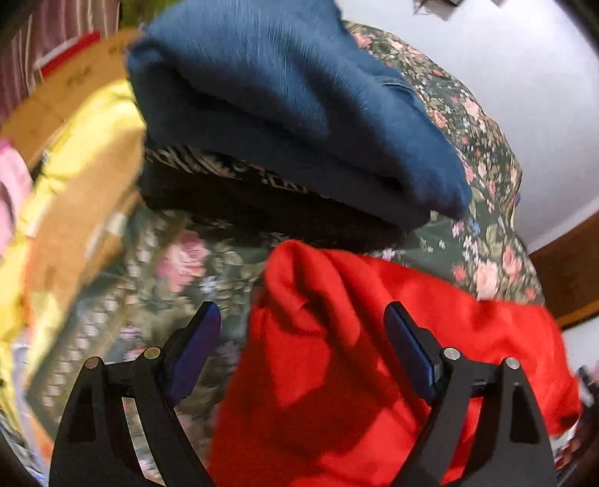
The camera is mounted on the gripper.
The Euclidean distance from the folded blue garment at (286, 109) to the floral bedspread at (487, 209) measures 310 mm.
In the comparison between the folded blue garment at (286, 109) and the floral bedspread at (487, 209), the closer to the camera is the folded blue garment.
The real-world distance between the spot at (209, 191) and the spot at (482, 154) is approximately 648 mm.
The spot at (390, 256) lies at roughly 209 mm from the camera.
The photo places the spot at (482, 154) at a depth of 453 mm.
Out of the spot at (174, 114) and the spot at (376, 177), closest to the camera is the spot at (174, 114).
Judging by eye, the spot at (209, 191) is 183 mm from the camera.
